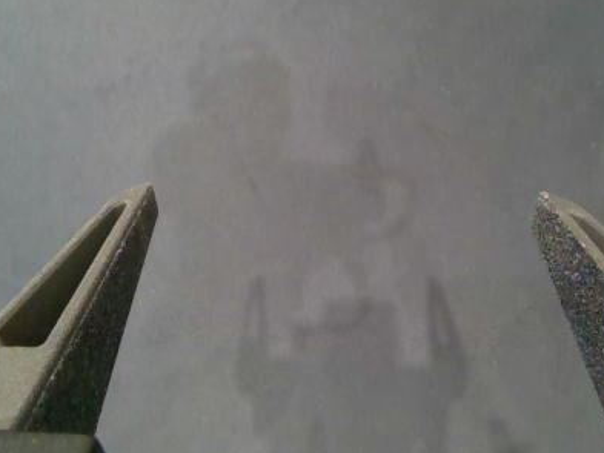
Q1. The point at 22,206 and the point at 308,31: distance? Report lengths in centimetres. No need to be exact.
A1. 21 cm

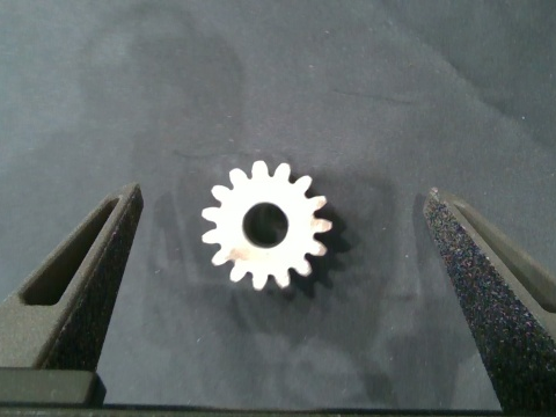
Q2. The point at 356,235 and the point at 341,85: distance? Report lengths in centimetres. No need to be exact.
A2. 6 cm

